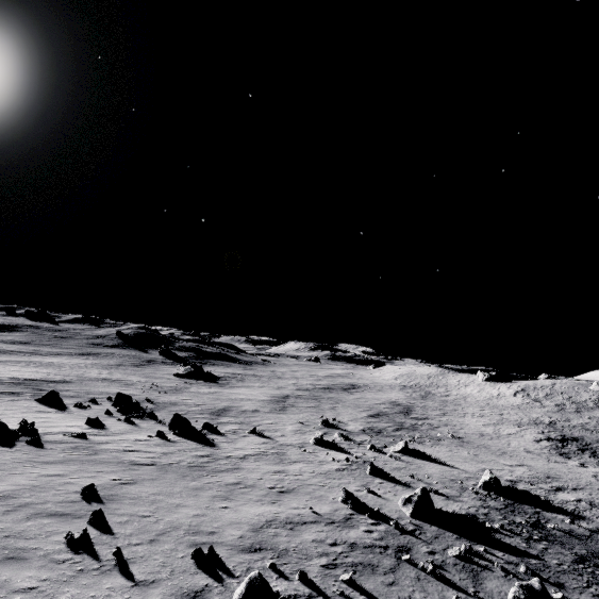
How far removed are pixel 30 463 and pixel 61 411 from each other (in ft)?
50.7

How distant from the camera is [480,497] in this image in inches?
731

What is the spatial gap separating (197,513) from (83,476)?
520 centimetres

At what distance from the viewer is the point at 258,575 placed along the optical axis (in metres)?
6.09

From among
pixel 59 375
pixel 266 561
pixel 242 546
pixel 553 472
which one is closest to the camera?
pixel 266 561

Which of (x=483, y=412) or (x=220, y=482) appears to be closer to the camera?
(x=220, y=482)

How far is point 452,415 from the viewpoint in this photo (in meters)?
48.1

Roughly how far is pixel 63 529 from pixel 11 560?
174 centimetres

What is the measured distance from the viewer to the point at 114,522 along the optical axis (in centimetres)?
982

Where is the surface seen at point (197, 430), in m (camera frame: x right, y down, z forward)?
(-7.85, 10.25, 25.89)

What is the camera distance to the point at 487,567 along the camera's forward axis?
11.5 metres

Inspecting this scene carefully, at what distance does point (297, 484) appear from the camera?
16.5m

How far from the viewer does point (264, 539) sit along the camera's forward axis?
415 inches

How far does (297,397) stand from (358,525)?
39.3 meters

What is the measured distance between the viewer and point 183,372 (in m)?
64.1

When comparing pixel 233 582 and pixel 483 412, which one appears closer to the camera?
pixel 233 582

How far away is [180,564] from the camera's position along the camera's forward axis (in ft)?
27.3

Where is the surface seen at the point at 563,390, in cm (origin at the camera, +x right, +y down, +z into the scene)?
(5180, 1841, 6555)

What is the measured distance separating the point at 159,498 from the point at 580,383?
8646 cm

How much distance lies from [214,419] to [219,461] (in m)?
13.2

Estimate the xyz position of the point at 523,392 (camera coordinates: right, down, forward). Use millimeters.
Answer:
(45271, 19122, 67406)

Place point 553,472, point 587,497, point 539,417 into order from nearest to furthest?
1. point 587,497
2. point 553,472
3. point 539,417

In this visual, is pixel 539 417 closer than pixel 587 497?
No
